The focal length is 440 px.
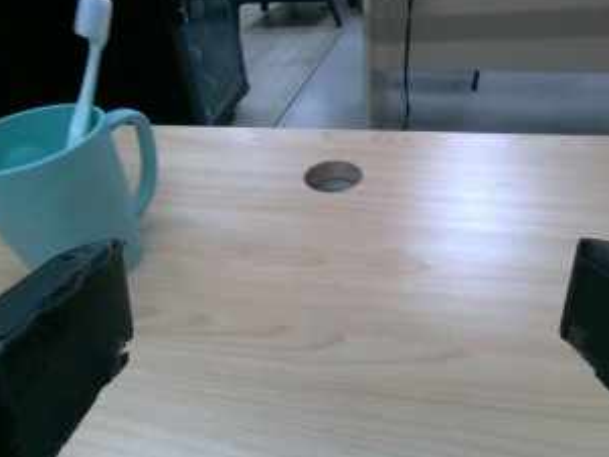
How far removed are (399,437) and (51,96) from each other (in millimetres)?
1523

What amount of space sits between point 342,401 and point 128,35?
1385mm

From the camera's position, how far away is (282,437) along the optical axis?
0.673 feet

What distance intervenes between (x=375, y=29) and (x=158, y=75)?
701 mm

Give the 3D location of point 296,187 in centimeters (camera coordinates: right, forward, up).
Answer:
(-0.7, 36.7, 3.4)

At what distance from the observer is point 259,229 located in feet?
1.072

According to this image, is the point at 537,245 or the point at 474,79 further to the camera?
the point at 474,79

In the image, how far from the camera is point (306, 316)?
26.0cm

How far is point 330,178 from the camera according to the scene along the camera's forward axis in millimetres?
372

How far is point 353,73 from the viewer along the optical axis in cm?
230.3

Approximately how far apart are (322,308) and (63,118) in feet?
0.692

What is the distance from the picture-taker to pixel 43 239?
25.7 cm

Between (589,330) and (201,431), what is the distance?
183 millimetres

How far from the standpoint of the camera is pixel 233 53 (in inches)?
76.24

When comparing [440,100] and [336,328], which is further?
[440,100]

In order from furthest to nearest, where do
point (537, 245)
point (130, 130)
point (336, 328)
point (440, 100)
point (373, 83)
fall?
point (440, 100) → point (373, 83) → point (130, 130) → point (537, 245) → point (336, 328)

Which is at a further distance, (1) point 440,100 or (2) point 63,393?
(1) point 440,100

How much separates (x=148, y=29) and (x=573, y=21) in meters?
1.210

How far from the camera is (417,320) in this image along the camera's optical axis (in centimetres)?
24.9

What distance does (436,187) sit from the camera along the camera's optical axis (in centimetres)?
34.8

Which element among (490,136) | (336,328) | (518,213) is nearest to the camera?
(336,328)

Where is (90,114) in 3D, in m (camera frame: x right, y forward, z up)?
(-0.135, 0.277, 0.072)

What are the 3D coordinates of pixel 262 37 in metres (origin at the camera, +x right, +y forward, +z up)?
(-0.287, 2.983, 1.300)
